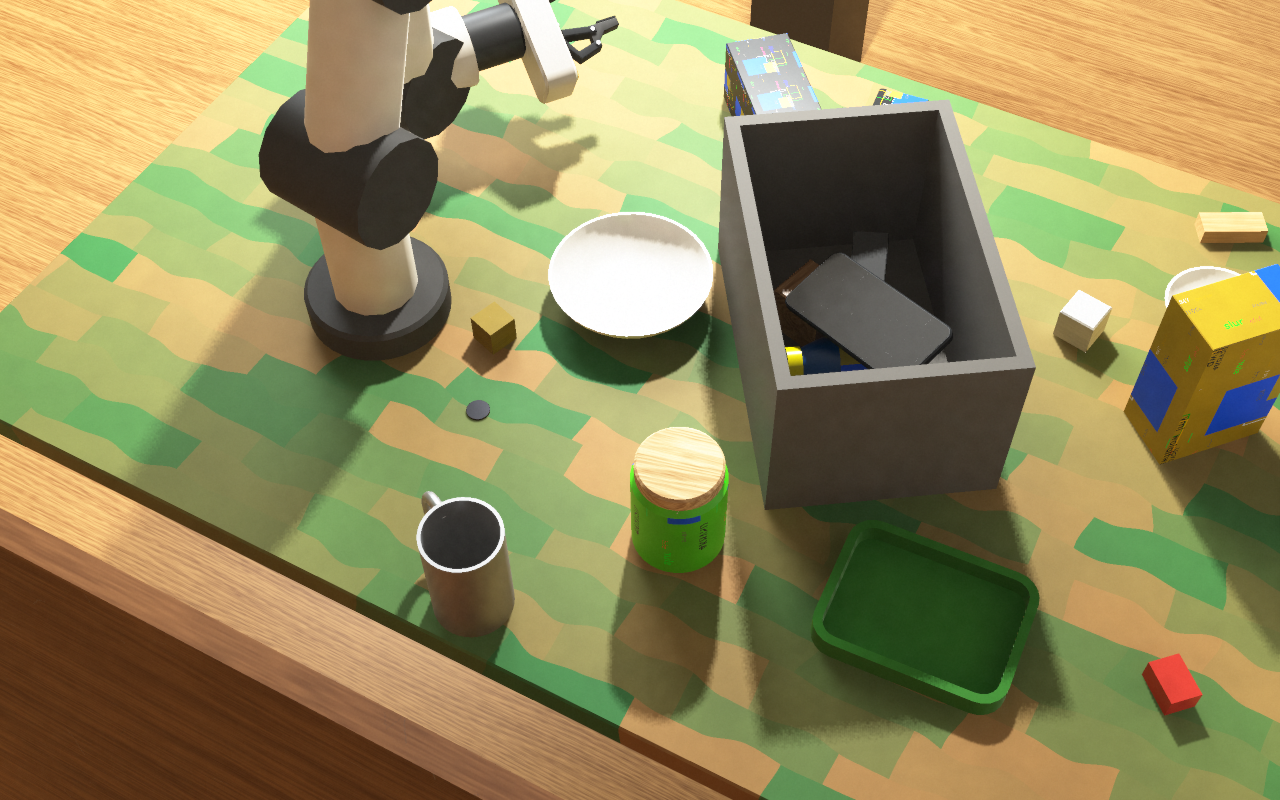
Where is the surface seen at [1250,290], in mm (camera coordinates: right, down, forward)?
(490, -88, 1225)

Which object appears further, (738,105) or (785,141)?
(738,105)

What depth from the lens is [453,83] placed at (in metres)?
1.458

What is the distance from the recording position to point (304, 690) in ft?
2.756

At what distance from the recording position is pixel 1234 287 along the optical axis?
1227 mm

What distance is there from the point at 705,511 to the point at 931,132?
0.422m

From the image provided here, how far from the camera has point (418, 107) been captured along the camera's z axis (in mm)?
1428

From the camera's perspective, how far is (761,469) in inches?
50.85

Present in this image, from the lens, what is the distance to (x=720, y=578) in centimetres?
125.5

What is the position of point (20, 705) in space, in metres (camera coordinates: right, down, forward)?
(-0.498, 0.245, 1.226)

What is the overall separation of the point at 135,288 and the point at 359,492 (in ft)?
1.090

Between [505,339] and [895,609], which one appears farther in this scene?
[505,339]

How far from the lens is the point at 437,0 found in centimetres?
169.4

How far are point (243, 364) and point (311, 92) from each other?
294 millimetres

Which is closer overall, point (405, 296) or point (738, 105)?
point (405, 296)

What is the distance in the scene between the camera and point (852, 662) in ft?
3.945

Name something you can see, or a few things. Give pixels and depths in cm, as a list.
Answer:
- phone (867, 316): 131.5 cm
- coin (478, 410): 135.7 cm

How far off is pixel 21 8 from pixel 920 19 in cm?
172.4
